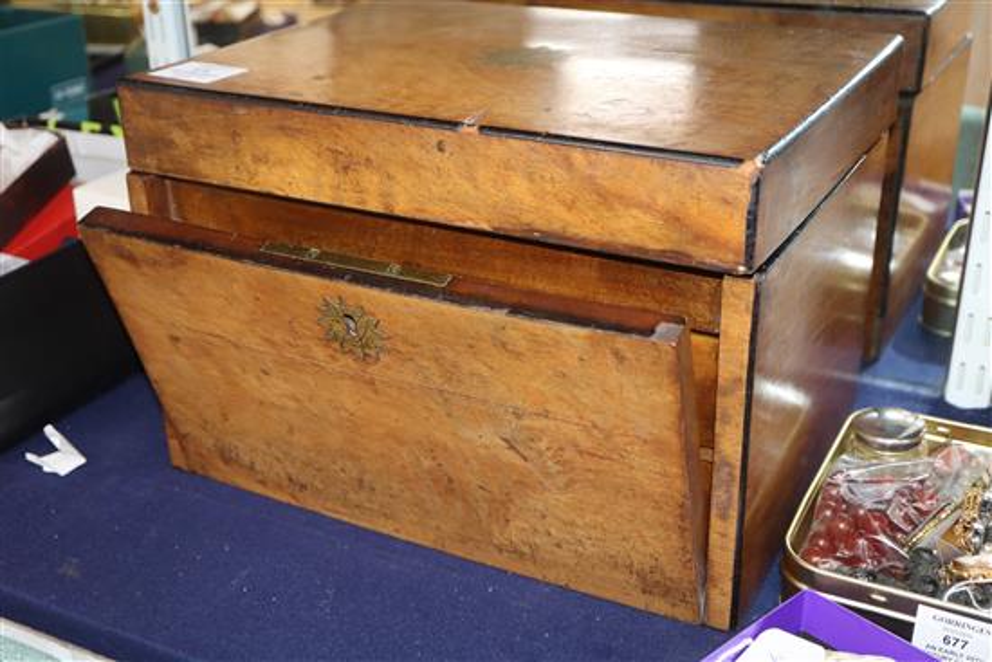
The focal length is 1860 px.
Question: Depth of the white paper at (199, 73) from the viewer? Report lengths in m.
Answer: 0.960

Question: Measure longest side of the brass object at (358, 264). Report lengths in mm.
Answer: 91

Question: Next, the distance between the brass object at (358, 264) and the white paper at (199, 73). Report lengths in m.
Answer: 0.145

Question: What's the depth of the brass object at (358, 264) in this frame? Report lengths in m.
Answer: 0.901

